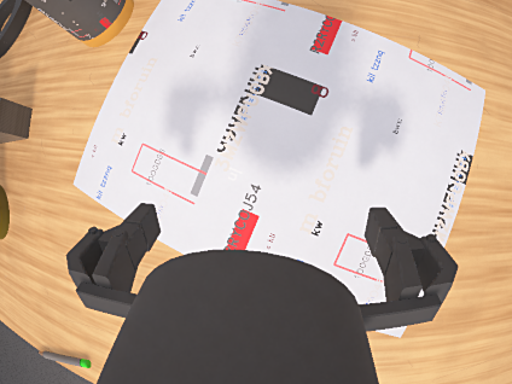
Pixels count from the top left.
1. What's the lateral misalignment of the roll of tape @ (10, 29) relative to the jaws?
Left by 14 inches
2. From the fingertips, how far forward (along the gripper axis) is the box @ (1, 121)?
2 inches
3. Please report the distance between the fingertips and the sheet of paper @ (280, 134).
3 inches
